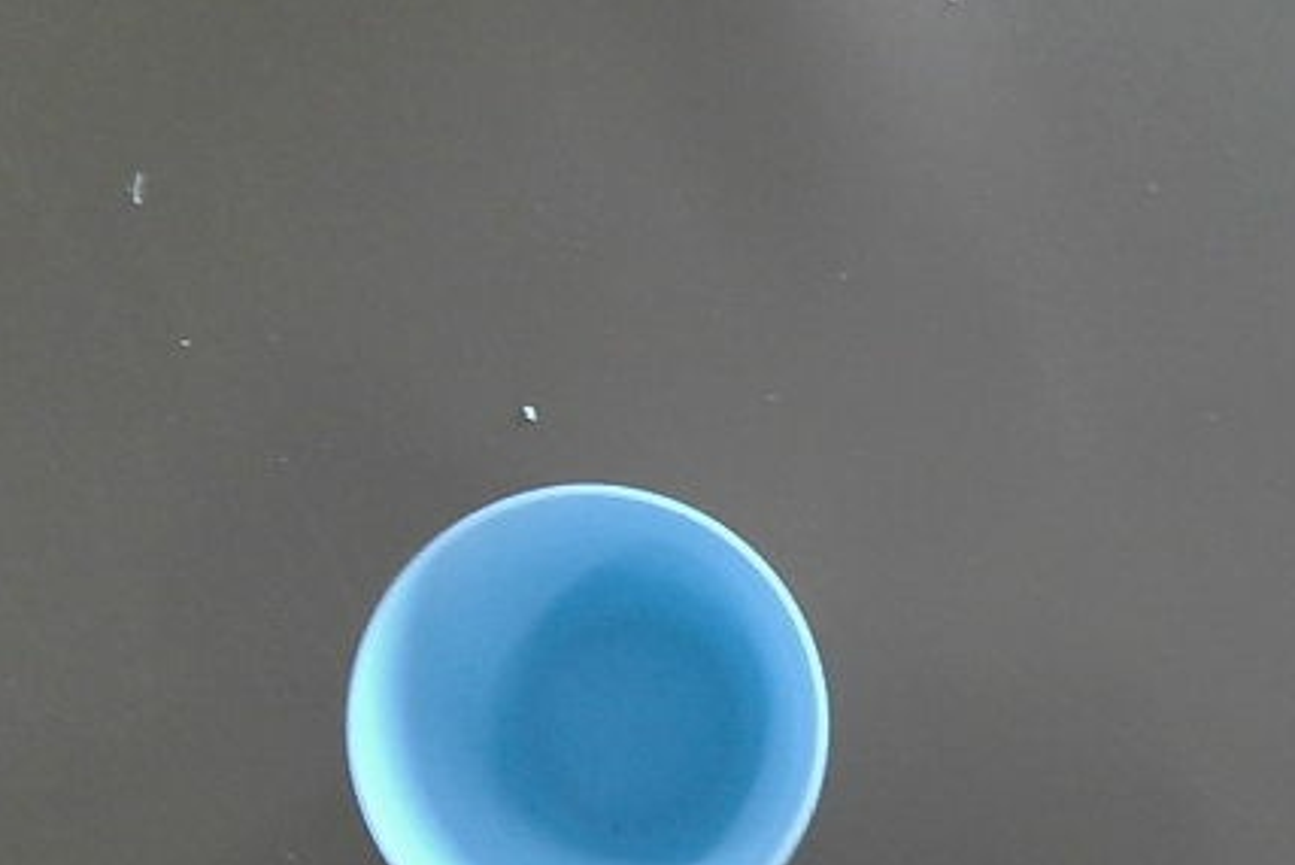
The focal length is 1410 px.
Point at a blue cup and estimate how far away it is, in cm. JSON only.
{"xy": [589, 723], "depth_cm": 29.9}
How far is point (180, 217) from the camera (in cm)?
30.8
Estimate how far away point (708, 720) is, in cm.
30.0
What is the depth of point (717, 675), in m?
0.298
